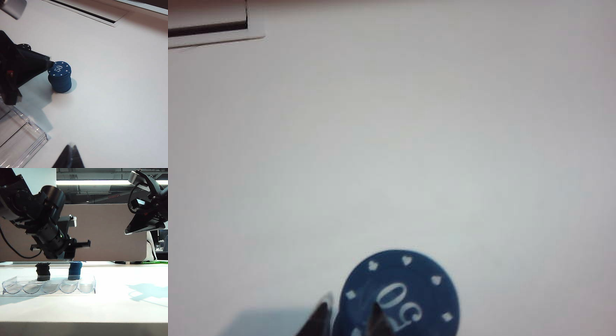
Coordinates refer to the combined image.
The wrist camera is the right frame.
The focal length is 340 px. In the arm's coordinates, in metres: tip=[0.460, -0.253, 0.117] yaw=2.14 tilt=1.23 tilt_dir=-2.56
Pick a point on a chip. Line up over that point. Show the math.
Chip: pixel (400, 303)
Spot straight below the gripper: (352, 334)
Offset right in the image ≈ 0.015 m
Offset up in the image ≈ 0.011 m
Image right, in the arm's axes = (cos(yaw), sin(yaw)) = (cos(2.14), sin(2.14)) = (-0.539, 0.842)
Image up, in the arm's axes = (-sin(yaw), cos(yaw)) = (-0.842, -0.539)
Move = offset right × image right + offset up × image up = 0.015 × (-0.539, 0.842) + 0.011 × (-0.842, -0.539) = (-0.017, 0.007) m
Target = tip + move = (0.460, -0.253) + (-0.017, 0.007) = (0.443, -0.246) m
Distance to move = √((-0.017)² + 0.007²) = 0.018 m
Lined up before the move (within 0.02 m)? 0.018 < 0.02, so yes
